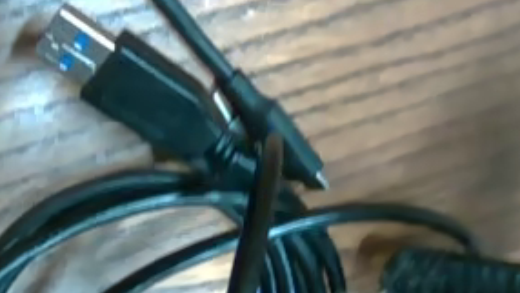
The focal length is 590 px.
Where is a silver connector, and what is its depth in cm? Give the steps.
Location: (77, 44)
Endpoints: (49, 26), (100, 63)
Size in pixels = √((100 − 49)² + (63 − 26)²) = 63 px
Physical size ≈ 1.4 cm
Depth = focal length × physical size ÷ size in pixels = 590 × 1.4 ÷ 63 = 13.1 cm
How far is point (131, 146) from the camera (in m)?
0.15
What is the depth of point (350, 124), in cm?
17.2
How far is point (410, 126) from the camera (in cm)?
18.1
